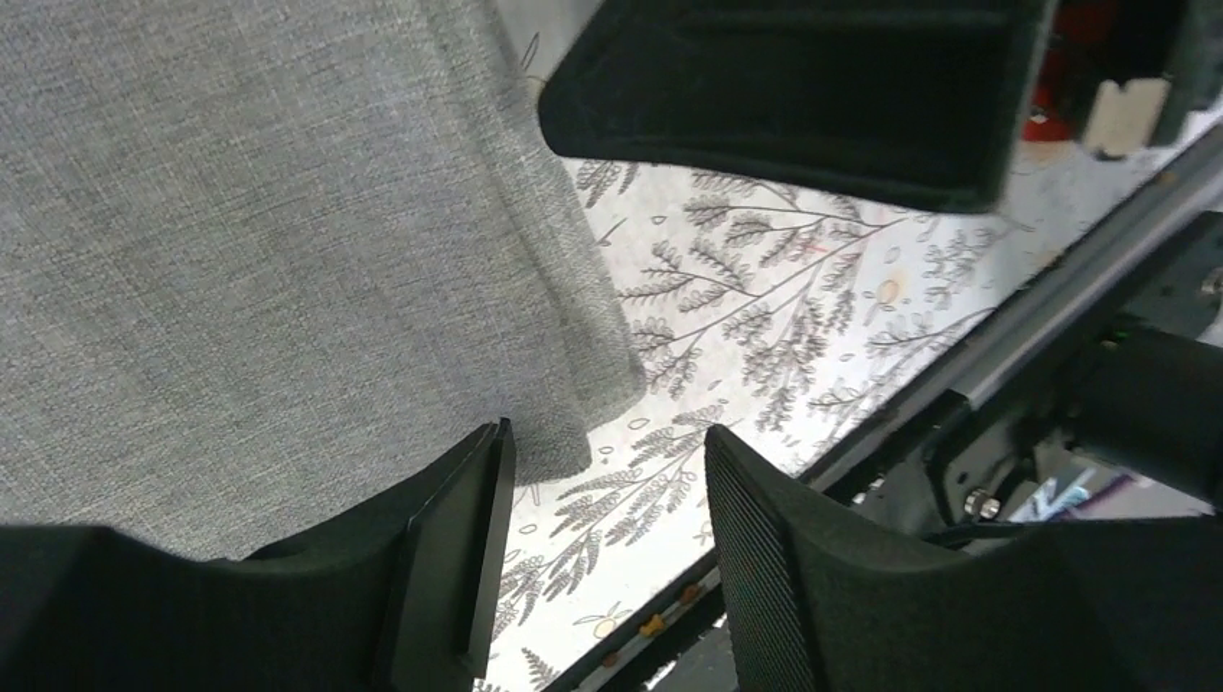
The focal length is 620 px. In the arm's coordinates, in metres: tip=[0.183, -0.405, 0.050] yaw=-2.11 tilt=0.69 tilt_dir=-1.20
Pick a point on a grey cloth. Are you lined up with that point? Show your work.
Grey cloth: at (307, 289)
Spot straight below the gripper: (550, 379)
Error right in the picture: about -0.059 m
Error up in the picture: about 0.034 m
Picture right, in the arm's axes = (cos(yaw), sin(yaw)) = (cos(-2.11), sin(-2.11)) = (-0.513, -0.858)
Picture up, in the arm's axes = (-sin(yaw), cos(yaw)) = (0.858, -0.513)
Move = error right * picture right + error up * picture up = -0.059 * (-0.513, -0.858) + 0.034 * (0.858, -0.513) = (0.059, 0.033) m
Goal = tip + move = (0.183, -0.405) + (0.059, 0.033) = (0.242, -0.372) m
Length of the move = sqrt(0.059^2 + 0.033^2) = 0.068 m
Lined up (within 0.02 m)? 0.068 >= 0.02, so no
